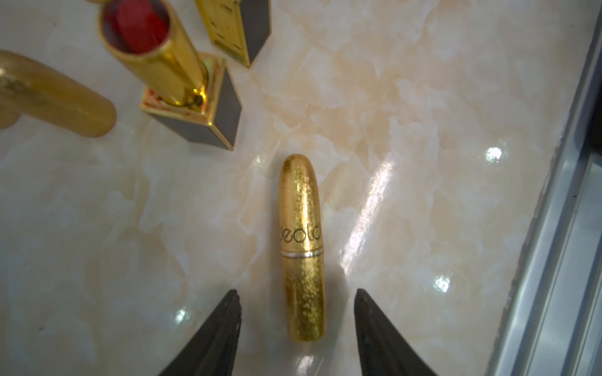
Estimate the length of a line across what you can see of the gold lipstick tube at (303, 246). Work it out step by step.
Physical size ~ 1.8 cm
Opposite edges: (280, 248), (323, 246)
Size in the image = sqrt((323 - 280)**2 + (248 - 246)**2) = 43 px
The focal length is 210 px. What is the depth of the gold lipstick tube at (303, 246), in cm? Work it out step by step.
Distance from the camera = focal length * physical size / size in the image = 210 * 1.8 / 43 = 8.8 cm
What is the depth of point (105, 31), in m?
0.05
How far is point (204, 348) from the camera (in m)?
0.06
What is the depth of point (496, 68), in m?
0.13
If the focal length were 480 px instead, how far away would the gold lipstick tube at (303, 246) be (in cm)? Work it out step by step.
Distance from the camera = focal length * physical size / size in the image = 480 * 1.8 / 43 = 20.1 cm
